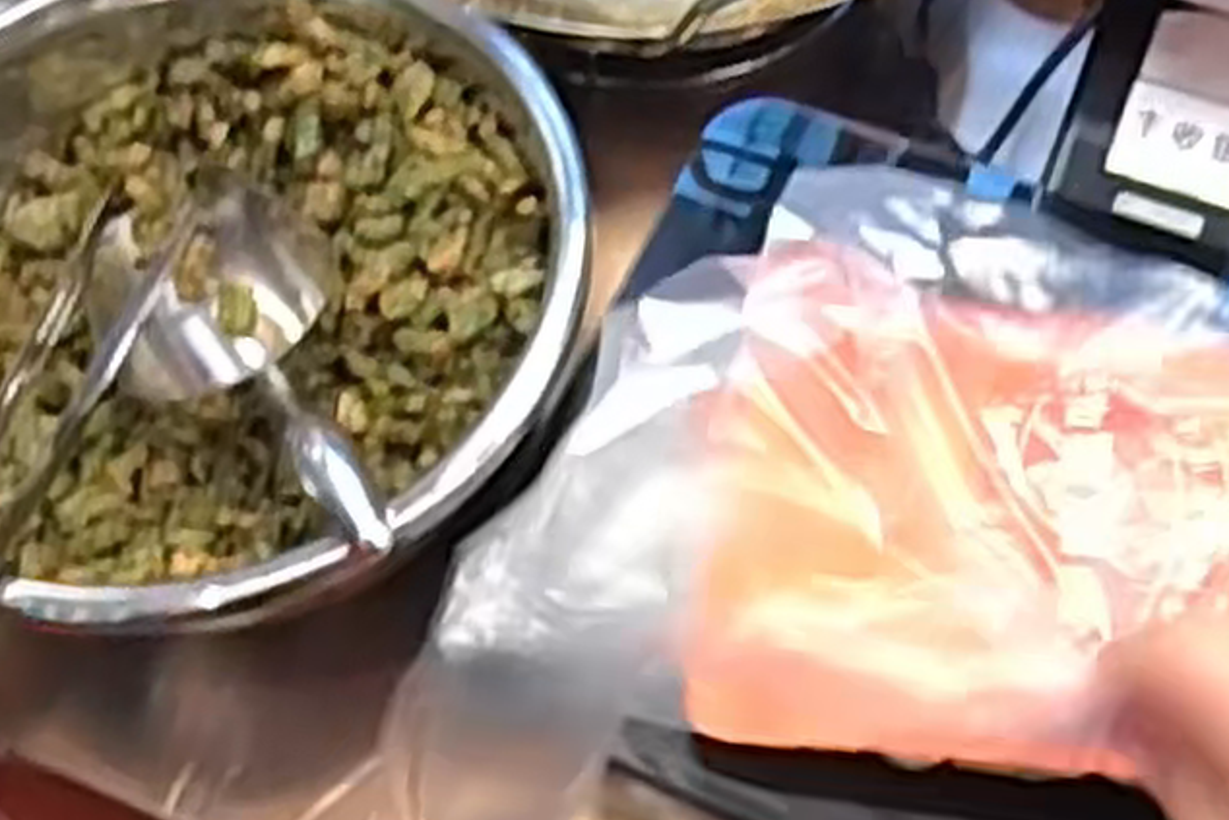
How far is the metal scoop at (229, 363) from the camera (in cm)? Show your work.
Edge pixels: (273, 199), (353, 548)
True span ≈ 13.5 cm
Apparent span = √((353 − 273)² + (548 − 199)²) = 358 px
Focal length ≈ 1530 px
Depth = focal length × true span / apparent span = 1530 × 13.5 / 358 = 57.7 cm
